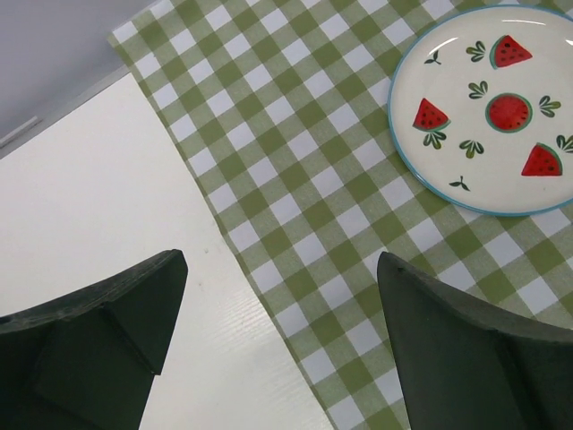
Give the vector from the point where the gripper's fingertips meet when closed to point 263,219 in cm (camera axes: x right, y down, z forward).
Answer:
(-2.2, -1.5, 20.6)

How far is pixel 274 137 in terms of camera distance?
0.370 meters

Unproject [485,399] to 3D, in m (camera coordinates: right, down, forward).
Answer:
(0.037, 0.035, 0.066)

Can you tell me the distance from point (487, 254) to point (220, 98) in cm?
31.4

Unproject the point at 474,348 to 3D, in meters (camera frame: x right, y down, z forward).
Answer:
(0.037, 0.026, 0.069)

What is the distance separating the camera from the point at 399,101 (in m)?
0.343

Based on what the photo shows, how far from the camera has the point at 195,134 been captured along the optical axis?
0.386 m

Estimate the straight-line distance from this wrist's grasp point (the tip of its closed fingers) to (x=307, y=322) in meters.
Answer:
0.202

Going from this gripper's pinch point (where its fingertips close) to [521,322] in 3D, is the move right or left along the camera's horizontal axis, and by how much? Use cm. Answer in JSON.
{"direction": "right", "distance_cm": 5.7}

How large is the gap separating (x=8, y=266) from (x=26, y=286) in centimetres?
3.6

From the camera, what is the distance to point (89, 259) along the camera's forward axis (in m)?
0.383

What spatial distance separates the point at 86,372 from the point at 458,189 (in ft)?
1.051

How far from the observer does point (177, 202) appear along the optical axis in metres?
0.376

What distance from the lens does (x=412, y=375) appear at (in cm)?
10.4

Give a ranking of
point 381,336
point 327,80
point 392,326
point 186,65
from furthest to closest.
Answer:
point 186,65, point 327,80, point 381,336, point 392,326

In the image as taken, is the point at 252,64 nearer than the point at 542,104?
No

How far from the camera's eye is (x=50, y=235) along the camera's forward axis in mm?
397

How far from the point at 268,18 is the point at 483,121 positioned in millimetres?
256

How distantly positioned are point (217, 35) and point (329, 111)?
0.541ft

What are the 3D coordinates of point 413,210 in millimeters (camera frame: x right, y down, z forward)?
(117, -8, 333)

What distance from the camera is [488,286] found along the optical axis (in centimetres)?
31.1

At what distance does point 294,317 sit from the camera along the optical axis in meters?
0.335

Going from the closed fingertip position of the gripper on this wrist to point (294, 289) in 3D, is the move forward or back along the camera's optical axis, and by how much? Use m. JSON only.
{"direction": "forward", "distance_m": 0.190}

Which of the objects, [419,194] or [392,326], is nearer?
[392,326]

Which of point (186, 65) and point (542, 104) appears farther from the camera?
point (186, 65)

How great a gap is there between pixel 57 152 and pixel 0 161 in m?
0.080

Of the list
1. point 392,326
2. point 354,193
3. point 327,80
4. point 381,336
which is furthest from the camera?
point 327,80
